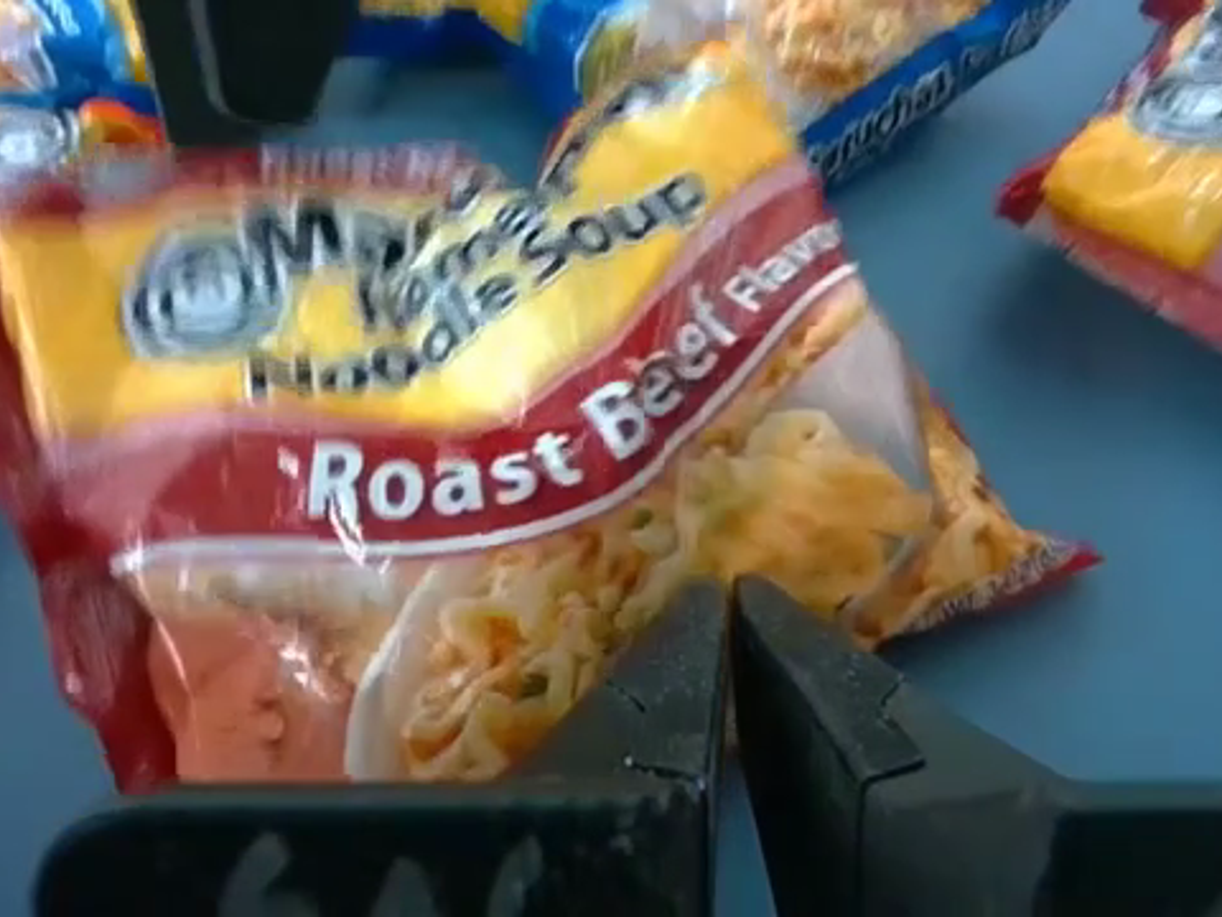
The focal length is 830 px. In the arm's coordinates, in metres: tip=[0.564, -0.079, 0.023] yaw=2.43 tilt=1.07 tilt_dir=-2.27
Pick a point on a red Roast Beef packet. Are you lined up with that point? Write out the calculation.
Red Roast Beef packet: at (490, 510)
Spot straight below the gripper: (727, 610)
Offset right in the picture ≈ -0.028 m
Offset up in the picture ≈ 0.001 m
Picture right, in the arm's axes = (cos(yaw), sin(yaw)) = (cos(2.43), sin(2.43)) = (-0.757, 0.653)
Picture up, in the arm's axes = (-sin(yaw), cos(yaw)) = (-0.653, -0.757)
Move = offset right × picture right + offset up × picture up = -0.028 × (-0.757, 0.653) + 0.001 × (-0.653, -0.757) = (0.021, -0.019) m
Target = tip + move = (0.564, -0.079) + (0.021, -0.019) = (0.585, -0.098) m
Length of the move = √(0.021² + (-0.019)²) = 0.028 m
Lined up (within 0.02 m)? 0.028 ≥ 0.02, so no
